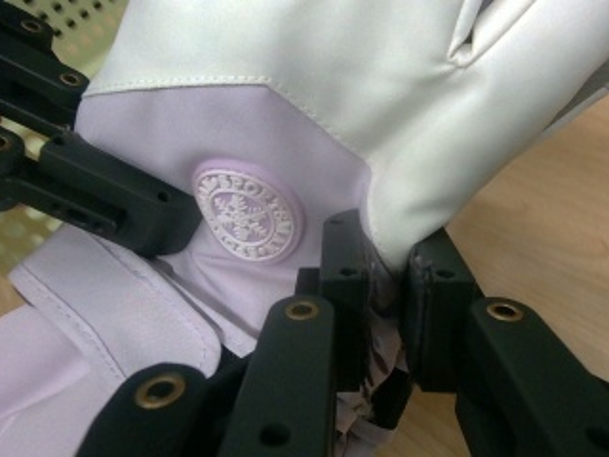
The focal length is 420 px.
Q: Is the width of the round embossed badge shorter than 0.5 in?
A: no
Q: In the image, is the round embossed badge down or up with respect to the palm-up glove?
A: down
